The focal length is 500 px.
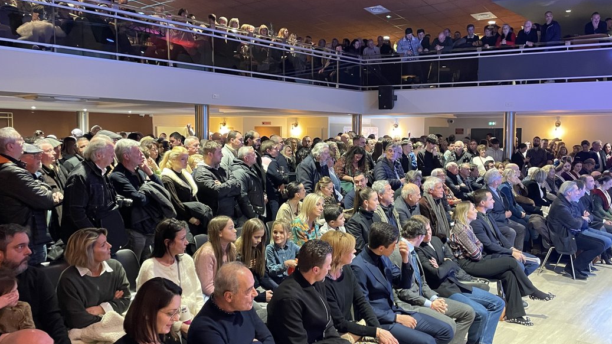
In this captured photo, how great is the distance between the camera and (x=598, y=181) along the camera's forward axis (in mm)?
8152

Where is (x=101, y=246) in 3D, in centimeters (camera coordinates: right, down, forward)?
(-124, 45, 306)

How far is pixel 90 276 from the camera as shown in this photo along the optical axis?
10.1ft

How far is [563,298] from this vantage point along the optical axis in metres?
5.82

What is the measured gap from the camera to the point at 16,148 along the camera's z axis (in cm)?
364

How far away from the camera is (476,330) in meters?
4.26

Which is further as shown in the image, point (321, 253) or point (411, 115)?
point (411, 115)

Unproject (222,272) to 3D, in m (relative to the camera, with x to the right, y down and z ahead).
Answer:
(-0.45, 0.54, 2.69)

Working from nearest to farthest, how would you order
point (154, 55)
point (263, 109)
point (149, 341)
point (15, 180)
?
point (149, 341)
point (15, 180)
point (154, 55)
point (263, 109)

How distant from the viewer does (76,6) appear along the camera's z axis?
727 cm

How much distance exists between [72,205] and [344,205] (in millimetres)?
3225

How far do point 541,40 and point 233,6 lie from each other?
8353 mm

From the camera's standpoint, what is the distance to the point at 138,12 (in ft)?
26.5

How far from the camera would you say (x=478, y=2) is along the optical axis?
1344cm

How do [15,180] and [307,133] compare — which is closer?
[15,180]

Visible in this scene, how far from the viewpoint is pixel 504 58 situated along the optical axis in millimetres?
11459

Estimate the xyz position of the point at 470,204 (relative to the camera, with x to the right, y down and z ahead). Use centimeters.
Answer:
(172, 34, 519)

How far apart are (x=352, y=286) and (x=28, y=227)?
89.9 inches

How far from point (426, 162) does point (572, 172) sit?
287cm

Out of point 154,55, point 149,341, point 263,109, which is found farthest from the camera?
point 263,109

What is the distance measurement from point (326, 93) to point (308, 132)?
5.11m

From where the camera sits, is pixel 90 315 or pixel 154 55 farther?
pixel 154 55

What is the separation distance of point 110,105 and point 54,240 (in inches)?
273
